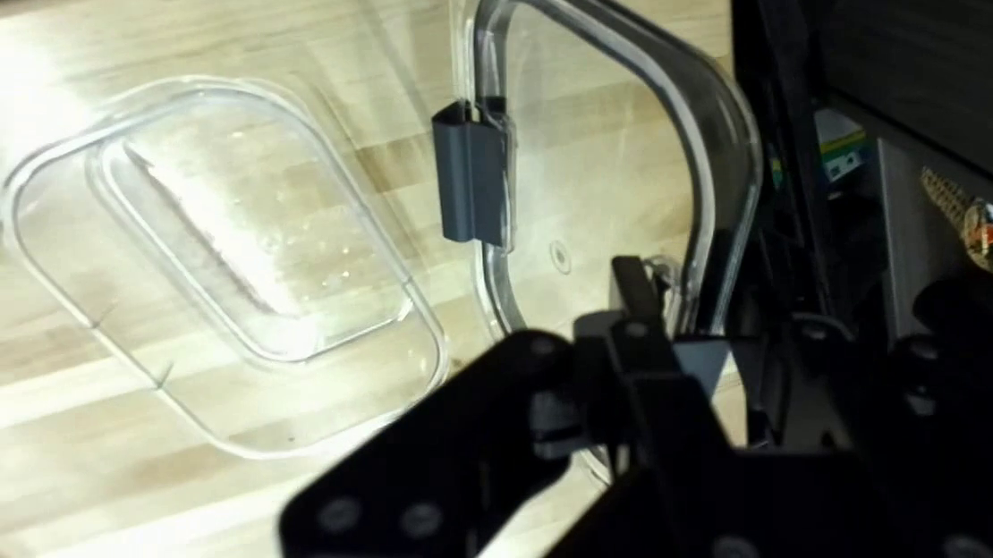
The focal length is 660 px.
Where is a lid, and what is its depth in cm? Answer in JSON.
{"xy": [197, 230], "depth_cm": 32.4}
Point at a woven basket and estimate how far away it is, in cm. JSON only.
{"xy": [963, 210], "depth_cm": 64.1}
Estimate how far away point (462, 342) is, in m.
0.40
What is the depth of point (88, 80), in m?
0.28
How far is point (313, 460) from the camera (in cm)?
41.9
